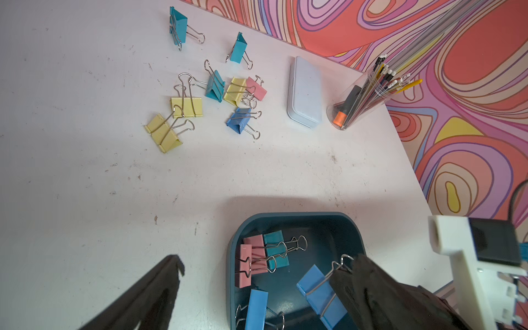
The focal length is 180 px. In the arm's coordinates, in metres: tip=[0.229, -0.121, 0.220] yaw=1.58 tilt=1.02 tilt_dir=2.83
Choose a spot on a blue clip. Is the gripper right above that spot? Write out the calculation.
Blue clip: pixel (314, 286)
Where the gripper would land: (198, 264)
Offset right in the image: about 0.107 m
Offset up in the image: about -0.021 m
Image right, in the arm's axes = (cos(yaw), sin(yaw)) = (cos(1.58), sin(1.58)) = (-0.009, 1.000)
Image up, in the arm's axes = (-sin(yaw), cos(yaw)) = (-1.000, -0.009)
Move = offset right * image right + offset up * image up = 0.107 * (-0.009, 1.000) + (-0.021) * (-1.000, -0.009) = (0.020, 0.107) m
Target = tip + move = (0.229, -0.121) + (0.020, 0.107) = (0.249, -0.014) m
Length of the move = sqrt(0.020^2 + 0.107^2) = 0.109 m
Lined up (within 0.02 m)? 0.109 >= 0.02, so no
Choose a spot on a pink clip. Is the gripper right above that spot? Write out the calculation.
Pink clip: pixel (253, 87)
Where the gripper would land: (198, 264)
Offset right in the image: about 0.065 m
Offset up in the image: about 0.328 m
Image right, in the arm's axes = (cos(yaw), sin(yaw)) = (cos(1.58), sin(1.58)) = (-0.009, 1.000)
Image up, in the arm's axes = (-sin(yaw), cos(yaw)) = (-1.000, -0.009)
Move = offset right * image right + offset up * image up = 0.065 * (-0.009, 1.000) + 0.328 * (-1.000, -0.009) = (-0.329, 0.062) m
Target = tip + move = (0.229, -0.121) + (-0.329, 0.062) = (-0.100, -0.059) m
Length of the move = sqrt((-0.329)^2 + 0.062^2) = 0.335 m
Lined up (within 0.02 m)? 0.335 >= 0.02, so no
